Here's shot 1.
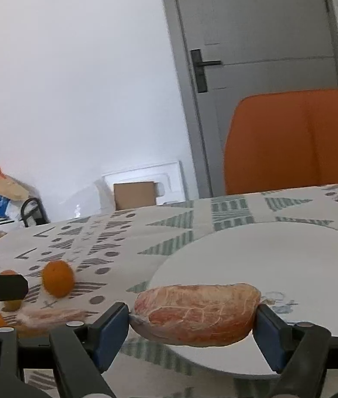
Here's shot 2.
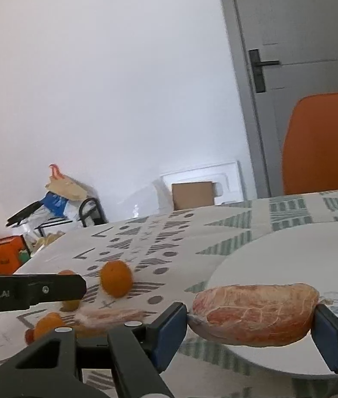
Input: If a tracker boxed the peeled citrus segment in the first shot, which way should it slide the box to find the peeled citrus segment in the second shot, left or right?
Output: right
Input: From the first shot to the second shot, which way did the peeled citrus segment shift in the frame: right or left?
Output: right
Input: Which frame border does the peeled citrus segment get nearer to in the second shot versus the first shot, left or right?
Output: right
